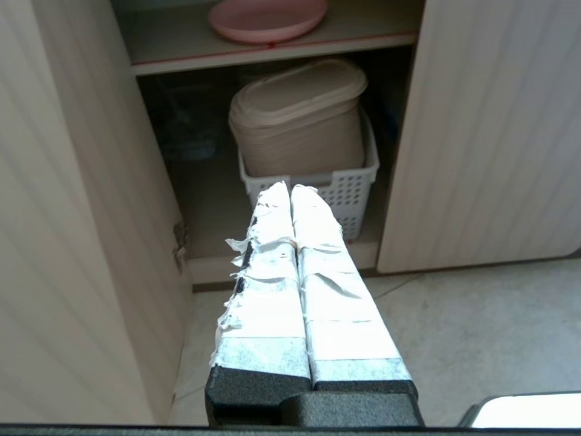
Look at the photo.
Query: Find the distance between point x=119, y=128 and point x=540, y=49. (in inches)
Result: ~22.2 inches
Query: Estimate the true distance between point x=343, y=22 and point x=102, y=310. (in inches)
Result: I get 22.6 inches.
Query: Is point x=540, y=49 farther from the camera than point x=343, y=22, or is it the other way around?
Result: Point x=343, y=22.
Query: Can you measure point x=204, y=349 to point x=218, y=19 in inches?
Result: ~24.6 inches
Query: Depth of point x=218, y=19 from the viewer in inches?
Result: About 26.1 inches.
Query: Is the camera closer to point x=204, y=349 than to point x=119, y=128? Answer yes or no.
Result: No.
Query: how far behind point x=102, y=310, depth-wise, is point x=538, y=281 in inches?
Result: Around 16.4 inches, I think.
